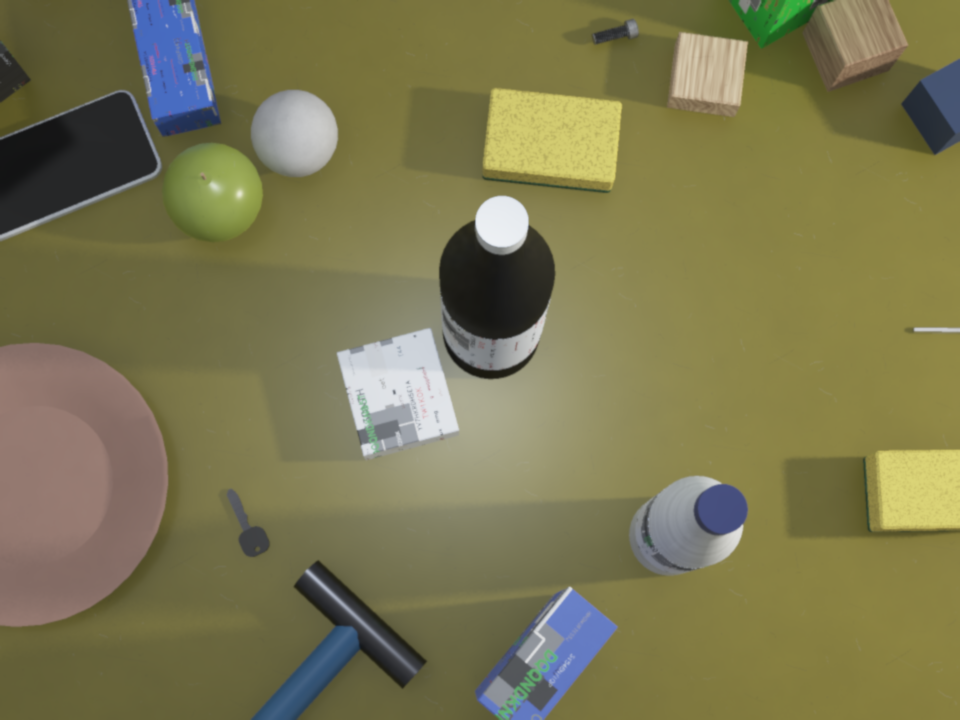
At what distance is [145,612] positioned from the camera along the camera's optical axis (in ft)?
3.53

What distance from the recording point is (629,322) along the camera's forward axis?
112.4 cm

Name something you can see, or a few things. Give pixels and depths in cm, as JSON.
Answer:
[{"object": "box", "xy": [545, 658], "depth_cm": 91.1}, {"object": "hammer", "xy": [339, 646], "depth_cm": 104.9}]

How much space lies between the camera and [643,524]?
3.303ft

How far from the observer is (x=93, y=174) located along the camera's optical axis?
1.13 m

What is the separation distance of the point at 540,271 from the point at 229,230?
0.949 feet

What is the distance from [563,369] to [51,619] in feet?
1.39

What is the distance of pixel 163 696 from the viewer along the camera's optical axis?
106.5 centimetres

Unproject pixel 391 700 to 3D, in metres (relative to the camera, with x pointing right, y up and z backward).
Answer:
(-0.066, -0.252, -1.067)

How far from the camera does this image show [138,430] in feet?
3.56

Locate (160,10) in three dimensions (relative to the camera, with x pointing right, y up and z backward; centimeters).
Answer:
(-24.9, 27.2, -112.3)

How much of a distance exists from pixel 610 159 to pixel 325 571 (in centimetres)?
38.2

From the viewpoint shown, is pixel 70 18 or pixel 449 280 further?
pixel 70 18

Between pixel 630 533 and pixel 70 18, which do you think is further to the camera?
pixel 70 18

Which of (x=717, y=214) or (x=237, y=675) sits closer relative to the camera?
(x=237, y=675)

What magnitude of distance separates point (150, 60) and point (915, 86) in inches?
23.43

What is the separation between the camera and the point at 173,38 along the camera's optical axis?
1119 mm

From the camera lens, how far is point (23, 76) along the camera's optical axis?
1142mm
